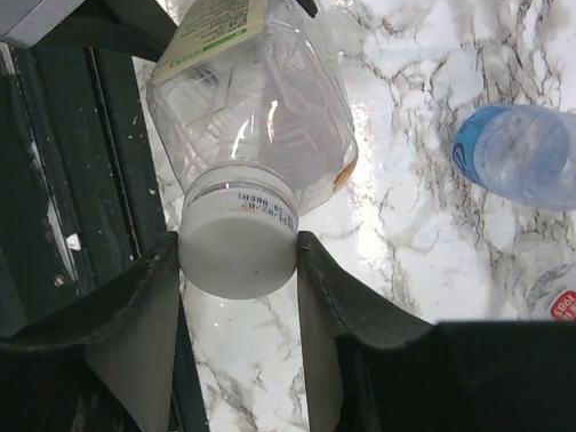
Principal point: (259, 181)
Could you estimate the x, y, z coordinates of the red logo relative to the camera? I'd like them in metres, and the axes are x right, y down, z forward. [0.212, 0.086, 0.302]
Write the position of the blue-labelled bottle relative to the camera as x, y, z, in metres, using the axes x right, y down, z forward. [0.157, -0.014, 0.246]
